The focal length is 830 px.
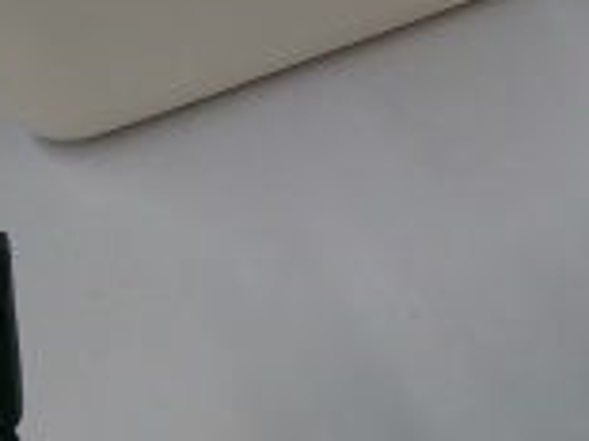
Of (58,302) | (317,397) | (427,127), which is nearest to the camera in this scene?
(317,397)

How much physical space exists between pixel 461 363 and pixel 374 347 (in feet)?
0.087

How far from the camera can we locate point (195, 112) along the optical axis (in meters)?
0.331

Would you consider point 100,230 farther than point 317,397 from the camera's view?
Yes

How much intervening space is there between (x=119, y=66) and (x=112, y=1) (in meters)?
0.026

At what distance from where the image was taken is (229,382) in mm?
251

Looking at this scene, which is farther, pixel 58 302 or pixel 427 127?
pixel 427 127

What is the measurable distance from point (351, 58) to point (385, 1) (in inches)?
1.12

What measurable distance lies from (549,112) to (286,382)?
0.145 m

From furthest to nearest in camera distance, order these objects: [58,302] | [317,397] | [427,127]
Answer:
[427,127], [58,302], [317,397]

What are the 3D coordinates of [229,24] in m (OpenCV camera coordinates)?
(-0.023, -0.071, 0.301)

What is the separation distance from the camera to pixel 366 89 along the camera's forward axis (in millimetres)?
327

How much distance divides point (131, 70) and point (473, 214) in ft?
0.431

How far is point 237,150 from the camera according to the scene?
1.031ft

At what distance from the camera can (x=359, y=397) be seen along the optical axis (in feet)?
0.793

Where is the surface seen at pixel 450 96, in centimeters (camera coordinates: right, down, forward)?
(6.1, -4.8, 31.8)

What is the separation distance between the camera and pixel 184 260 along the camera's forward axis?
28.4 centimetres

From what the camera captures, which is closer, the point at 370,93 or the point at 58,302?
the point at 58,302

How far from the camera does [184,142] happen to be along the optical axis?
32.0 cm

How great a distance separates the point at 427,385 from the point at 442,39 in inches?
6.31

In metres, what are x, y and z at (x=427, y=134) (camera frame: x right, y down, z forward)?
(0.050, -0.032, 0.307)

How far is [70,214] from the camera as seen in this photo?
303mm

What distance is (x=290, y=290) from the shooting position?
0.269 metres
